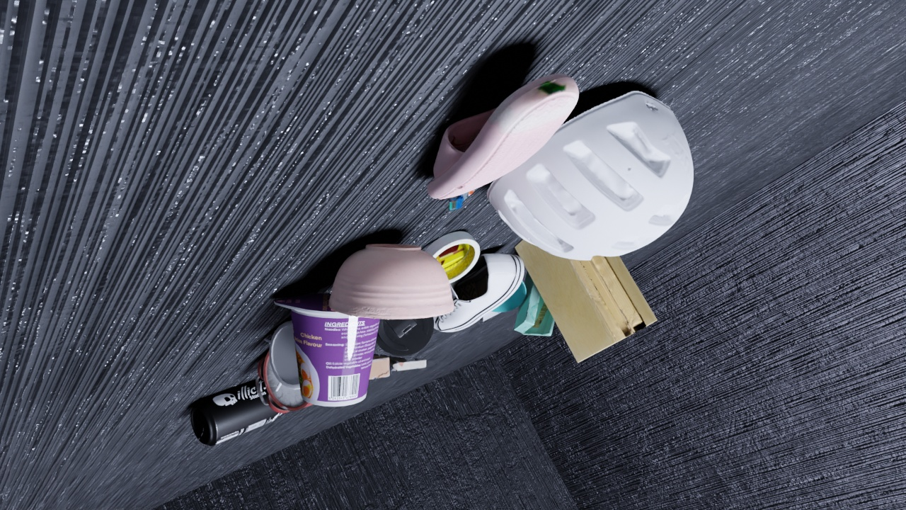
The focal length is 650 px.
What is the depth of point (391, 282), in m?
0.74
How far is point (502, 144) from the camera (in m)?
0.57
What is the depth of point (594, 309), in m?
1.11
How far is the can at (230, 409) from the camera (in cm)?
115.6
